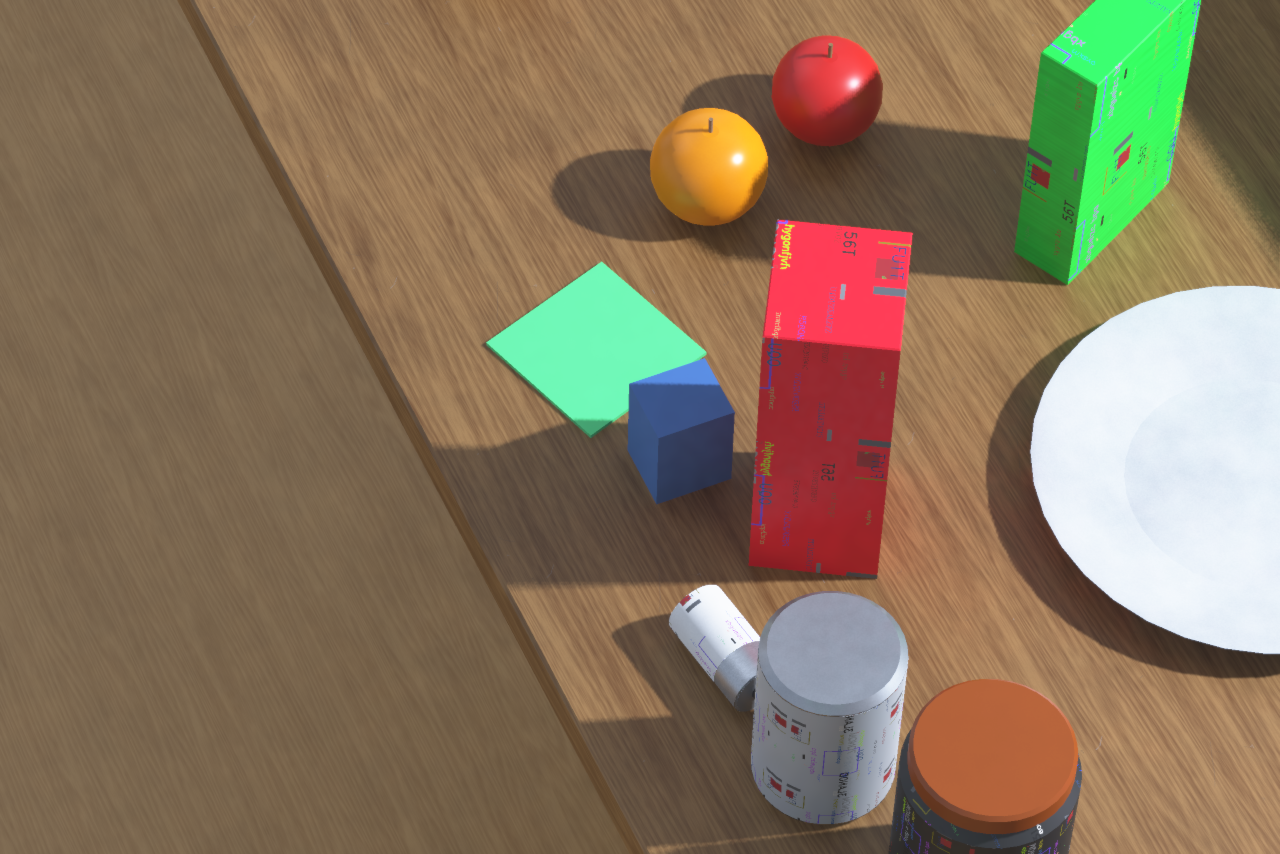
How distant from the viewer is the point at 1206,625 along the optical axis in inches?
87.25

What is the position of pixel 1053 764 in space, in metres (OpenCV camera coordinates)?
(0.197, 0.161, 2.025)

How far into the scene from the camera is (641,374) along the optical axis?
2328 mm

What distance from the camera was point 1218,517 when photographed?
2274 millimetres

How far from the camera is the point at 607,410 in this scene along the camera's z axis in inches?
91.05

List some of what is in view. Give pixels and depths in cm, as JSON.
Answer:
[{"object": "jar", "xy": [987, 774], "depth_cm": 202.1}, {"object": "box", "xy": [1102, 128], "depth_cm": 227.8}]

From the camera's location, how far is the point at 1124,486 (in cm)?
228.5

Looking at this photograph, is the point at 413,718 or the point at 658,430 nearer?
the point at 658,430

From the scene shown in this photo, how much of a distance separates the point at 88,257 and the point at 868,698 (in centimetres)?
121.6

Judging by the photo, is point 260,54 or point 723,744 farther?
point 260,54

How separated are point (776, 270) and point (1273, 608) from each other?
0.335m

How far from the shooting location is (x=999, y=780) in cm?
201.9

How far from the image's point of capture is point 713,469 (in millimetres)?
2275

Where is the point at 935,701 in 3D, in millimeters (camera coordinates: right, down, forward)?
(142, 132, 2045)

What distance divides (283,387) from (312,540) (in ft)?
0.452

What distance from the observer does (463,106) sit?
8.022ft

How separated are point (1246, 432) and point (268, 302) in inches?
40.03
